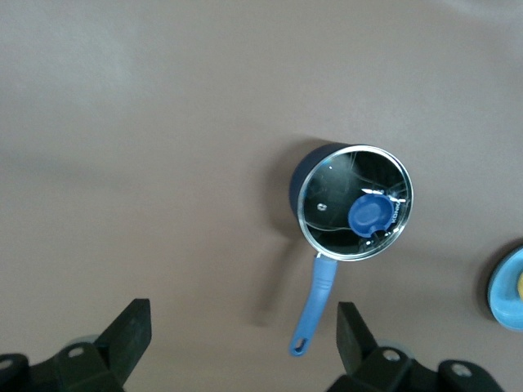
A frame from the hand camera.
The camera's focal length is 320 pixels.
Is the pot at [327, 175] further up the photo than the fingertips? Yes.
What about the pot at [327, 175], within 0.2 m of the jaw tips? No.
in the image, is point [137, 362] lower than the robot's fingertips Yes.
